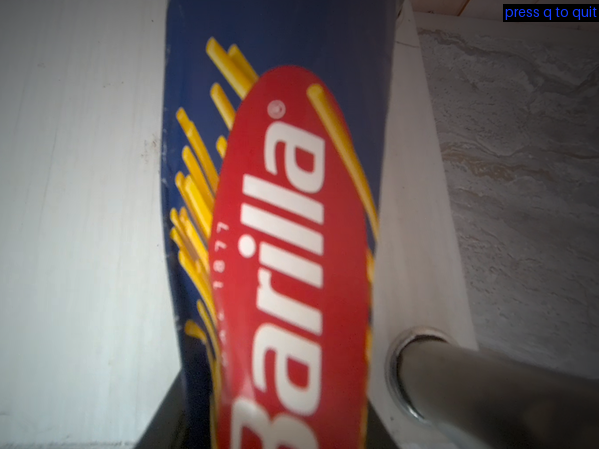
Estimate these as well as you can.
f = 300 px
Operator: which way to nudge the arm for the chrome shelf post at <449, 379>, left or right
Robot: Right
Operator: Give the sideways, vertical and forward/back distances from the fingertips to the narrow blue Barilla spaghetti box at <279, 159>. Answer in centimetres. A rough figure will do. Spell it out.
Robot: Right: one centimetre, up: seven centimetres, back: one centimetre
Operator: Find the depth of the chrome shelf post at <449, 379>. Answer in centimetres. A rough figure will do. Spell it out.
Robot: Eight centimetres
